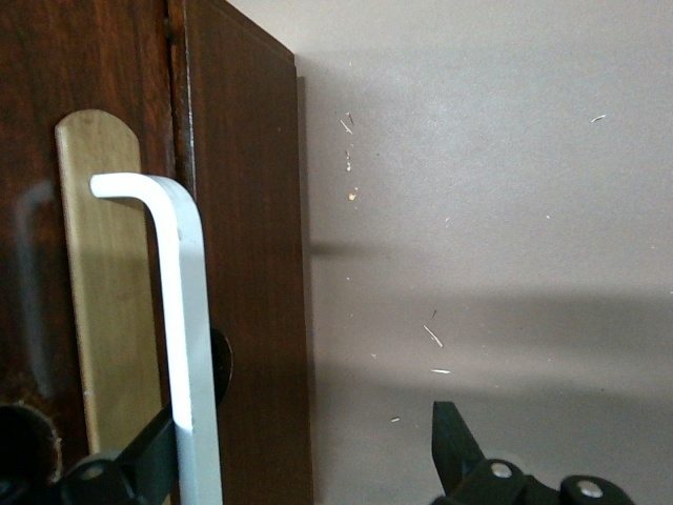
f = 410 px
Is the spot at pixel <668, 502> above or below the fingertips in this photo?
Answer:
below
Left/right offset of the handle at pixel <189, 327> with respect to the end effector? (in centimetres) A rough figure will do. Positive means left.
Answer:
+4
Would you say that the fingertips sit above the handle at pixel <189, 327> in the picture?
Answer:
no
